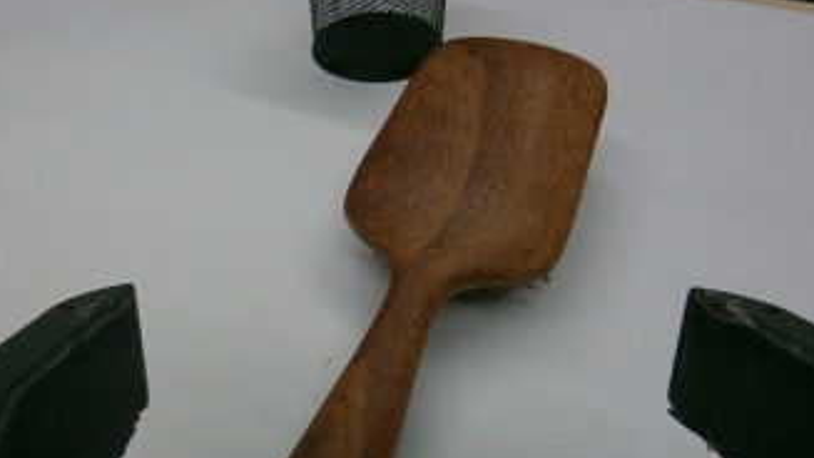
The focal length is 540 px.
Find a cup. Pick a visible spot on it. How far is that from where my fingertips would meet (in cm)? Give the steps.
Where the fingertips would meet: pixel (400, 299), depth ≈ 11.2 cm
Cup: pixel (379, 8), depth ≈ 28.8 cm
Ahead = object depth - fingertip depth = 28.8 - 11.2 = 17.6 cm
Right of the fingertips ≈ 0.3 cm
Down from the fingertips ≈ -14.5 cm
Straight-line distance = √(ahead² + right² + down²) = √(17.6² + 0.3² + (-14.5)²) = 22.8 cm
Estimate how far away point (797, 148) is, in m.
0.268
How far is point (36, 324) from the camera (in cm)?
7.3
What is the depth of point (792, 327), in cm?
7.3
